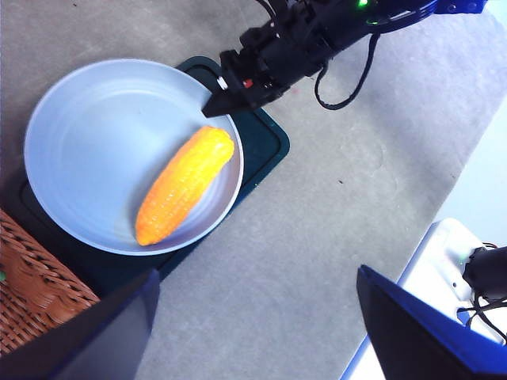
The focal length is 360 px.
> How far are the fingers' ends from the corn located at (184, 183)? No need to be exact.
Around 23cm, I'd say.
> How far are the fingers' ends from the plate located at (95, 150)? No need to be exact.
Around 30cm, I'd say.
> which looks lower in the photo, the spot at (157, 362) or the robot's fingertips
The spot at (157, 362) is lower in the photo.
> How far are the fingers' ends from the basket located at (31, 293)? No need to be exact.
Around 25cm, I'd say.
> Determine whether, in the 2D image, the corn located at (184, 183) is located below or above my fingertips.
The corn located at (184, 183) appears above the fingertips in the 2D image.
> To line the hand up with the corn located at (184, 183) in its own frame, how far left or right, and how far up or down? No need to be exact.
You'd move 7cm to the left and 4cm down.
